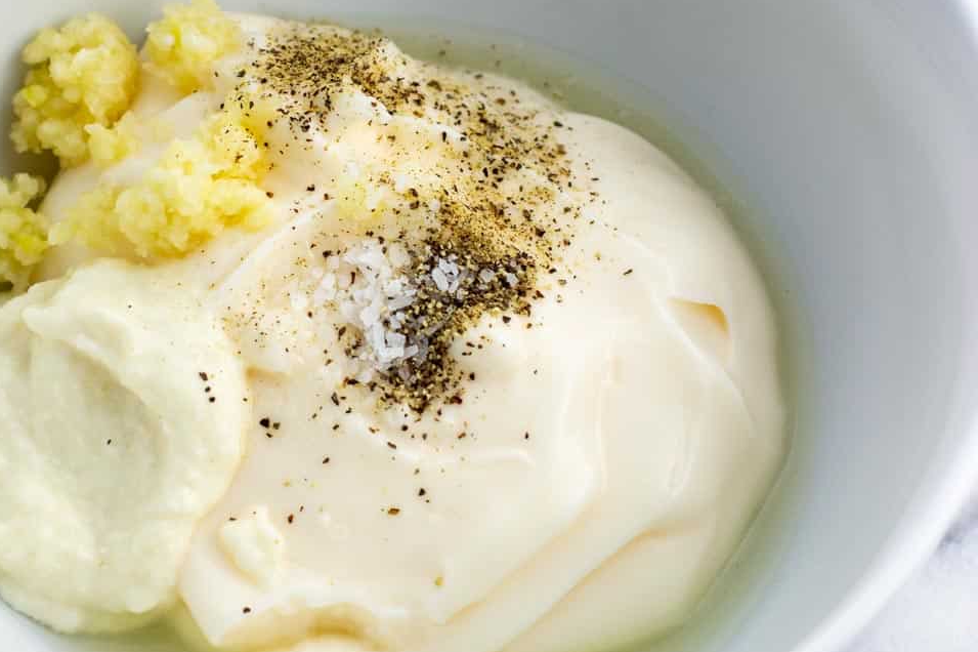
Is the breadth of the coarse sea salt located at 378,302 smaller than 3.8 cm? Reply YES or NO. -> YES
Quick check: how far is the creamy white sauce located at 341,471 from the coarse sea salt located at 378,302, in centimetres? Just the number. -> 2
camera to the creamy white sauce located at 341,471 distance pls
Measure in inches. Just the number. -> 13
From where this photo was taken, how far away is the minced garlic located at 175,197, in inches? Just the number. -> 13
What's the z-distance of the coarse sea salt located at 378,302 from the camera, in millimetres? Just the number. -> 338
